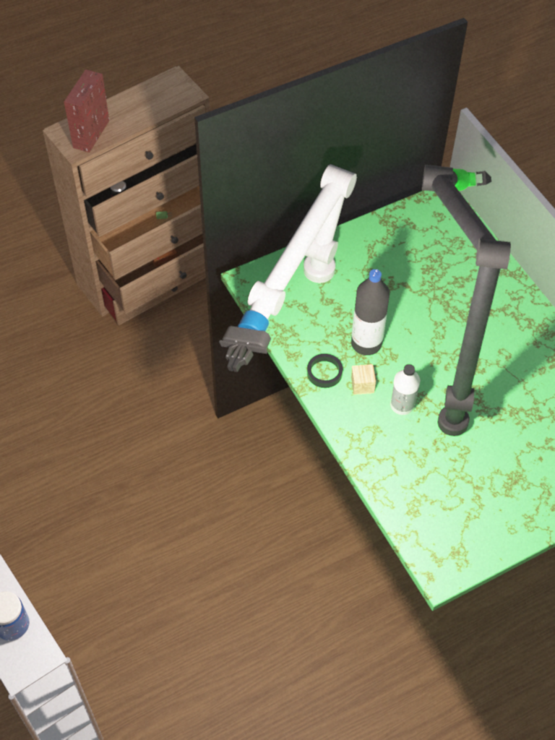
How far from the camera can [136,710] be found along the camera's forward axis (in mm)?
3595

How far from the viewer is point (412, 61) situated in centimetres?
316.8

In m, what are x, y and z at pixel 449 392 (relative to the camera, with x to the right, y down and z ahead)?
(0.440, 0.056, 2.959)

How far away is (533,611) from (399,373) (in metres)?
1.212

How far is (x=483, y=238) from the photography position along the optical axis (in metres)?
2.596

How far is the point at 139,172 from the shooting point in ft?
13.572

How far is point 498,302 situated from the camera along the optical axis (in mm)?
3313

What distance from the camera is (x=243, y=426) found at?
4156 millimetres

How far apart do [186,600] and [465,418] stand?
4.095 feet

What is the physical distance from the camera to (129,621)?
3.753m

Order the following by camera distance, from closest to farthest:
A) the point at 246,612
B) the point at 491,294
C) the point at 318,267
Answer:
the point at 491,294 < the point at 318,267 < the point at 246,612

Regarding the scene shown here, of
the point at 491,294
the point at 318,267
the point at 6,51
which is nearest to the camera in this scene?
the point at 491,294

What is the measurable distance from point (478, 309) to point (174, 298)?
1977mm

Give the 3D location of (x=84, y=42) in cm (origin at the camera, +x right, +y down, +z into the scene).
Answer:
(-87.2, -148.1, 524.6)

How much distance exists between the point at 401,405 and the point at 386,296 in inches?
11.46

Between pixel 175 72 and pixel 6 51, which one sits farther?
pixel 6 51

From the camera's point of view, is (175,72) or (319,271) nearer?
(319,271)

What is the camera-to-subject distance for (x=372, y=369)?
10.226ft

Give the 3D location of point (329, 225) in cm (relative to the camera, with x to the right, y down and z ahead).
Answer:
(14.4, -40.0, 321.7)

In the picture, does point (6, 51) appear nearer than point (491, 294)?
No

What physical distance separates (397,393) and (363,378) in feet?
0.374

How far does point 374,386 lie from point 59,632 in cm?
139.4

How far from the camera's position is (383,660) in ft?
12.099
